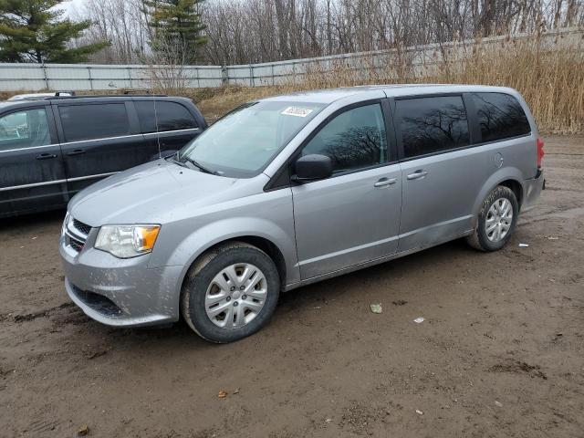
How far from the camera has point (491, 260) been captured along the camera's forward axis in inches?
194

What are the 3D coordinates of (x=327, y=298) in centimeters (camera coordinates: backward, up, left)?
(-420, -71, -31)

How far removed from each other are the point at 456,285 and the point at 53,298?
12.2 ft

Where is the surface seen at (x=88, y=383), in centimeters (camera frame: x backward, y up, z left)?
(-308, -107, 132)

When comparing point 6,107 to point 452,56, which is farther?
point 452,56

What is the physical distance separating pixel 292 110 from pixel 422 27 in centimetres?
2169

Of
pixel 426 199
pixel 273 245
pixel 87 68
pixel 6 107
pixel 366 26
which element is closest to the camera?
pixel 273 245

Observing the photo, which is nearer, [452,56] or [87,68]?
[452,56]

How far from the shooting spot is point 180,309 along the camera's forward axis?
11.1ft

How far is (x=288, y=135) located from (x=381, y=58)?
13.2m

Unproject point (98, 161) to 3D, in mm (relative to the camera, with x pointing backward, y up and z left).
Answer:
(-6750, 814, 2769)

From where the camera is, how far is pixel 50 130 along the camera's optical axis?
6.45 m

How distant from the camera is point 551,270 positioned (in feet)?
15.2

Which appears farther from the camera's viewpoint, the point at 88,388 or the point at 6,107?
the point at 6,107

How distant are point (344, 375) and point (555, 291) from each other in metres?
2.31

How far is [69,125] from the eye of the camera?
6598 millimetres

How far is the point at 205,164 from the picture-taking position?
405 cm

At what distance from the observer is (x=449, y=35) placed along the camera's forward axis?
22.9 metres

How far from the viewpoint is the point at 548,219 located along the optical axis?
6.18 metres

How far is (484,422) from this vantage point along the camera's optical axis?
2629 millimetres

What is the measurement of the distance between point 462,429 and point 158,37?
41.3 m

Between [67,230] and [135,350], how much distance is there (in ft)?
3.62

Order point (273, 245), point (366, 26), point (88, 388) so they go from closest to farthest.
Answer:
point (88, 388)
point (273, 245)
point (366, 26)
